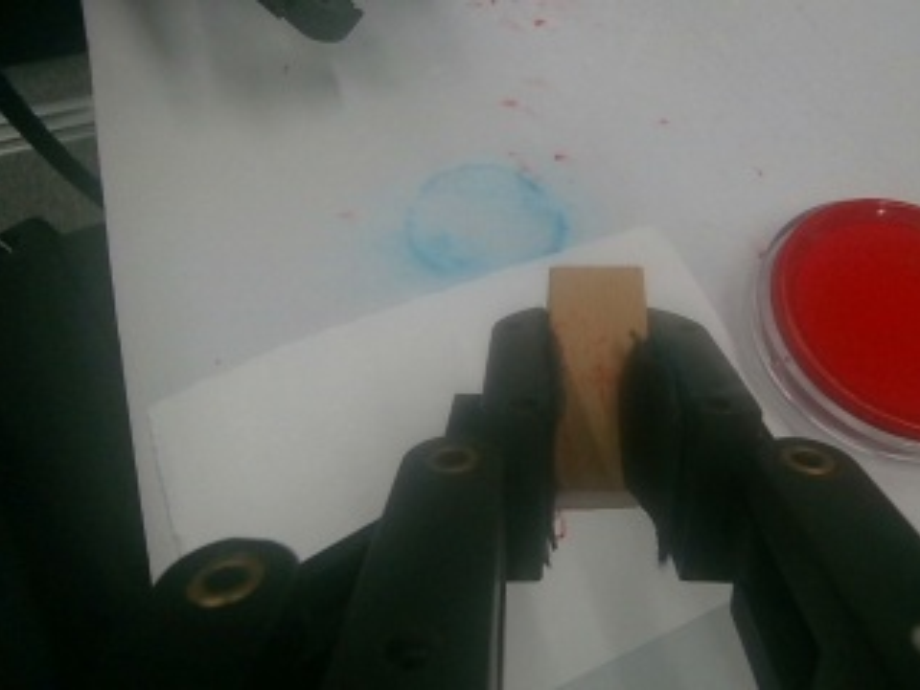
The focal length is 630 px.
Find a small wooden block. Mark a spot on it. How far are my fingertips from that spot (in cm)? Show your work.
Where the fingertips would meet: pixel (591, 381), depth ≈ 11.2 cm
Small wooden block: pixel (596, 369), depth ≈ 9.8 cm
Ahead = object depth - fingertip depth = 9.8 - 11.2 = -1.4 cm
Right of the fingertips ≈ 0.0 cm
Down from the fingertips ≈ -0.3 cm
Distance = √(ahead² + right² + down²) = √((-1.4)² + 0.0² + (-0.3)²) = 1.4 cm
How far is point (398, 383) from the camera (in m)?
0.165
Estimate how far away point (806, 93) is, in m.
0.229
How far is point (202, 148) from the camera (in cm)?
19.9
